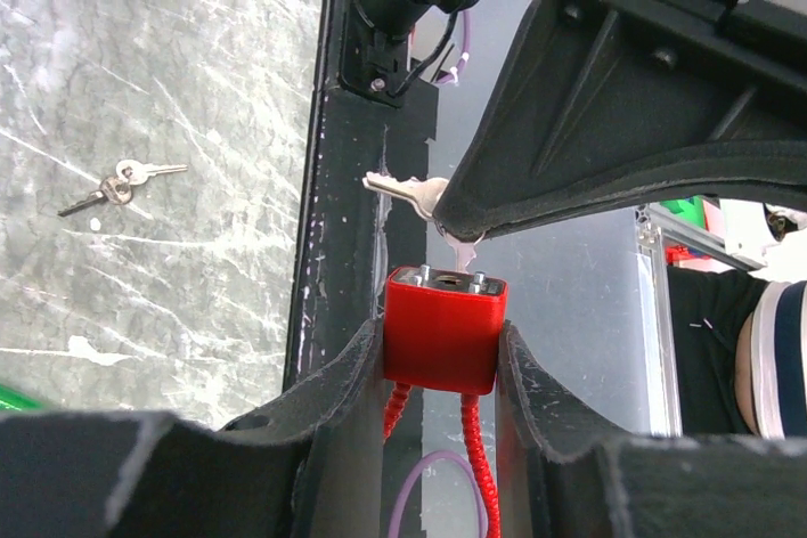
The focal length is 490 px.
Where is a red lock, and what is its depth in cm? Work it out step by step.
Pixel: (445, 307)
Edges: (434, 388), (449, 271)
Apparent span = sqrt((449 - 434)^2 + (388 - 271)^2) = 118 px
True span ≈ 3.3 cm
Depth = focal length * true span / apparent span = 490 * 3.3 / 118 = 13.7 cm
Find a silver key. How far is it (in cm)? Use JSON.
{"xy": [133, 170], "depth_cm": 33.9}
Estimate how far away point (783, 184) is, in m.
0.13
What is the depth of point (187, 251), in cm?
35.3
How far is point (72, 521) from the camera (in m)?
0.03
